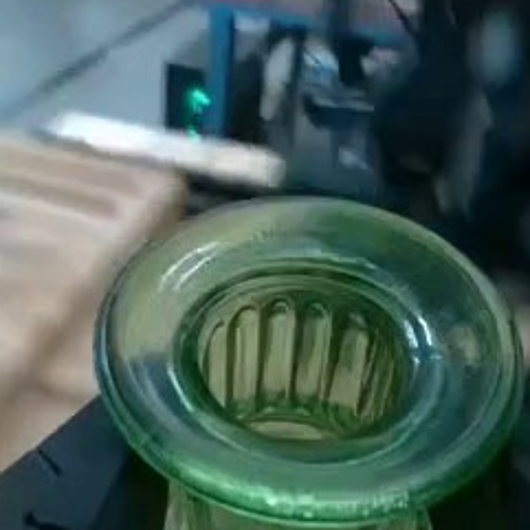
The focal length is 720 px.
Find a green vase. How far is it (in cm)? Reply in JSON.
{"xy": [308, 352], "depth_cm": 10.3}
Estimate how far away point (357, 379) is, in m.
0.102
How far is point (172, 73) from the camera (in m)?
2.200
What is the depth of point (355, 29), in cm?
152.8
